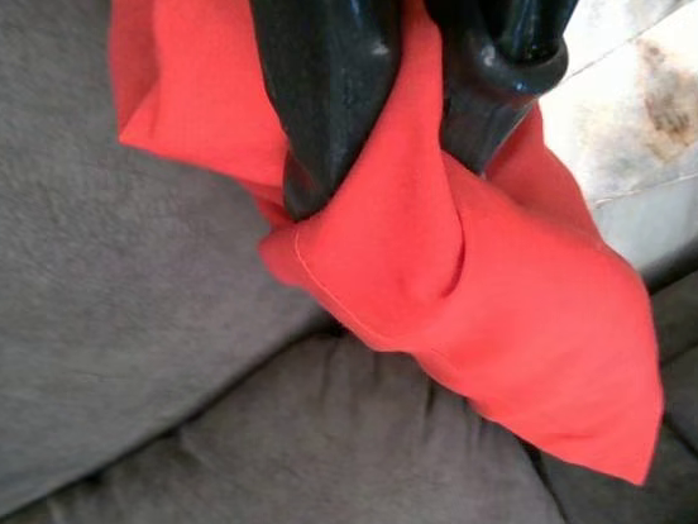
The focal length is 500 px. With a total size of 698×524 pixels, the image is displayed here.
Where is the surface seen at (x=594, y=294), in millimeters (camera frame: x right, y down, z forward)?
(71, 9, 142)

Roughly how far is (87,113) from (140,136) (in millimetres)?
128

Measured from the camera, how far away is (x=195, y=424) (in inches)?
11.72

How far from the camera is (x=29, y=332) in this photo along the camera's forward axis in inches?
9.24

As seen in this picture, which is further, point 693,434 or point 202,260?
point 693,434

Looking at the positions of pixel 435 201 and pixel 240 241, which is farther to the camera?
pixel 240 241

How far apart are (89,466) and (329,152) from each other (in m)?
0.32

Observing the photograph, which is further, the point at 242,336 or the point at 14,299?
the point at 242,336

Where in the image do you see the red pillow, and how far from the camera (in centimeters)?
(397, 238), 7.0 centimeters

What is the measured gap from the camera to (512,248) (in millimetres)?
82

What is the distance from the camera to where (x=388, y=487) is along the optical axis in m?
0.25

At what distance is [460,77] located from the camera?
2.35 inches

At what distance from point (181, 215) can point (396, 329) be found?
0.581ft

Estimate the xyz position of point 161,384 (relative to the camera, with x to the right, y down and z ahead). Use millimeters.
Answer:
(-104, 68, 283)

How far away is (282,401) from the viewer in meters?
0.28

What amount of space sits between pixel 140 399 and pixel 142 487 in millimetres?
52

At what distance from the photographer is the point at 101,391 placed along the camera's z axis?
10.70 inches

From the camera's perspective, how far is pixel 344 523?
0.831 feet
